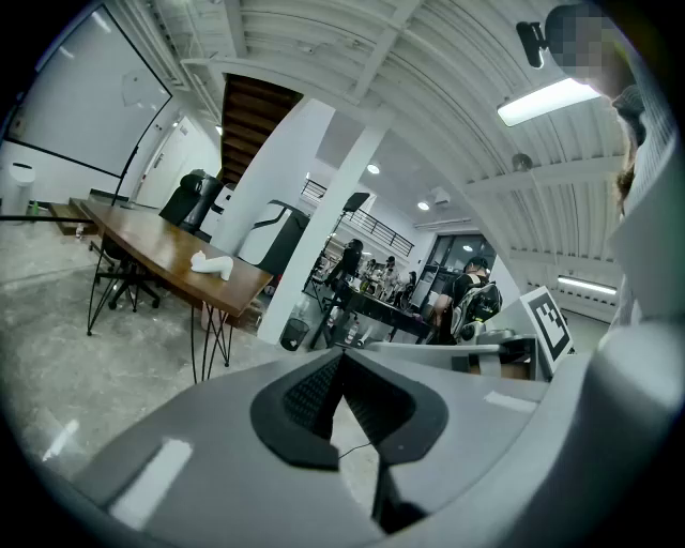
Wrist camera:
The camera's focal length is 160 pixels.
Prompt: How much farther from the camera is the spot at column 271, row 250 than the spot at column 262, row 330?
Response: About 1ft.

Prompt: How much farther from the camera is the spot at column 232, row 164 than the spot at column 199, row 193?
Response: About 5ft.

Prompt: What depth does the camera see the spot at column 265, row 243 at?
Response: About 6ft.

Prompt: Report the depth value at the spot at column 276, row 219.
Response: About 6ft.

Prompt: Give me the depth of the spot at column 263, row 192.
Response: About 6ft.

